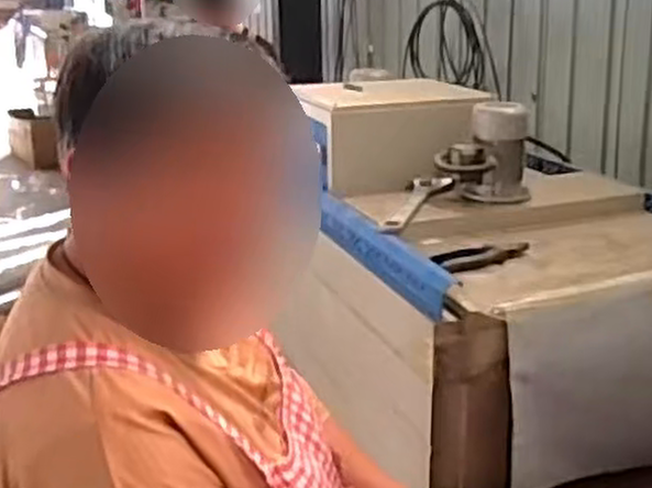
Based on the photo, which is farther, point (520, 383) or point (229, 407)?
point (520, 383)

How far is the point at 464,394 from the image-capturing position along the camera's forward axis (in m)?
1.281

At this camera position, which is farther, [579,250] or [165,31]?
[579,250]

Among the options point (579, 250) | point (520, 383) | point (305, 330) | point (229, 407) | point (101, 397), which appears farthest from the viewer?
point (305, 330)

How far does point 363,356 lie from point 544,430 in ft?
1.141

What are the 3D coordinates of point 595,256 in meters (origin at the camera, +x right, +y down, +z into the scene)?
(0.482, 0.023, 1.455)

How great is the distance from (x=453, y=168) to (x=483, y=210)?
10.6 cm

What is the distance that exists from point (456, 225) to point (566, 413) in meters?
0.495

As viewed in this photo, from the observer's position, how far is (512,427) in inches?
50.97

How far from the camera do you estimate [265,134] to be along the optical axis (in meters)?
0.777

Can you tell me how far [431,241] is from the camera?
1669 millimetres

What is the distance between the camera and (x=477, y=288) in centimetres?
141.6

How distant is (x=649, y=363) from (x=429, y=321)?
0.406 metres

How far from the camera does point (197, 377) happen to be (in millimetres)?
746

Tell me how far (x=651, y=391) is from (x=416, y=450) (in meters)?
0.419

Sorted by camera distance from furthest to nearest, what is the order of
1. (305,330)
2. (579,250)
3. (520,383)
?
(305,330)
(579,250)
(520,383)

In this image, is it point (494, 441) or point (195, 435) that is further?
point (494, 441)

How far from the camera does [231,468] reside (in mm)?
708

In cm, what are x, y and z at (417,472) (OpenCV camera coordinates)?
(14.7, 36.4, 132.8)

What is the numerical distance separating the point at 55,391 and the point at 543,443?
2.801 ft

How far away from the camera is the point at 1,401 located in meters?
0.687

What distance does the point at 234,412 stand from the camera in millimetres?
765

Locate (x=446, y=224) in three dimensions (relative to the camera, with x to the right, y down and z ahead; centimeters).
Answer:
(24.7, -3.9, 166.9)
